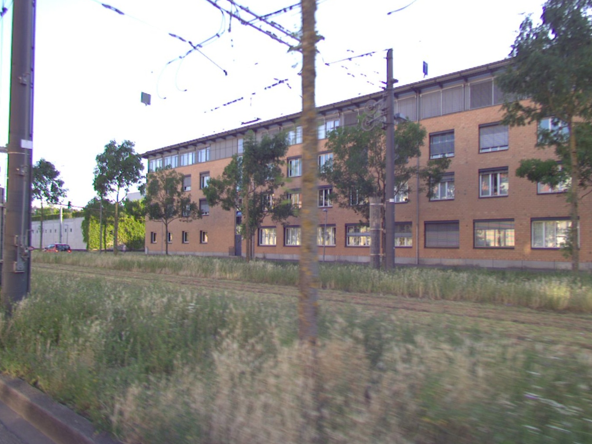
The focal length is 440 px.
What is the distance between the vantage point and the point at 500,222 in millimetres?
30427

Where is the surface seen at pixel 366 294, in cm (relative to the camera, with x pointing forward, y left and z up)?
(1288, -206, -207)

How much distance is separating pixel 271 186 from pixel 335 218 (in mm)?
6388

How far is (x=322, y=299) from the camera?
38.7 feet

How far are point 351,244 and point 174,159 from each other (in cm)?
2982

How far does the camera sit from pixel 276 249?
44399mm

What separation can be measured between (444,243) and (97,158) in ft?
82.6

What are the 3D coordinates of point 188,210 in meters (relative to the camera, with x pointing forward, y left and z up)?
(46.82, 11.41, 1.17)

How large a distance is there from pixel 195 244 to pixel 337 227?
21304 millimetres

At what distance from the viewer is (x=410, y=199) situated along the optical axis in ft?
115

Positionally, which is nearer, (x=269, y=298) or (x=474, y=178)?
(x=269, y=298)

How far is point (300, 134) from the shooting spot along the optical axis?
12.0 ft

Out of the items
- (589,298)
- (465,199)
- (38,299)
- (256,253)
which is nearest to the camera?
(38,299)

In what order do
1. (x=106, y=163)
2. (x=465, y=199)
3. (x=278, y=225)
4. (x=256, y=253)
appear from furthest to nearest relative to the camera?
(x=256, y=253)
(x=278, y=225)
(x=465, y=199)
(x=106, y=163)

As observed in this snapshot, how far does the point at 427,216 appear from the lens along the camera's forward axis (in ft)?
111

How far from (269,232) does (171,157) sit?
66.7 ft

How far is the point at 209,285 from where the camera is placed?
1620 cm

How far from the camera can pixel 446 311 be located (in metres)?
9.50

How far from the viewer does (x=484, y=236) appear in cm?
3131

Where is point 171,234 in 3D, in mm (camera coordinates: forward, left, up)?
(57057, 16213, -1583)

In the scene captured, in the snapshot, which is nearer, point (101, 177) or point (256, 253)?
point (101, 177)

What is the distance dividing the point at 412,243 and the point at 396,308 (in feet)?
83.6

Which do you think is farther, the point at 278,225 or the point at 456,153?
the point at 278,225
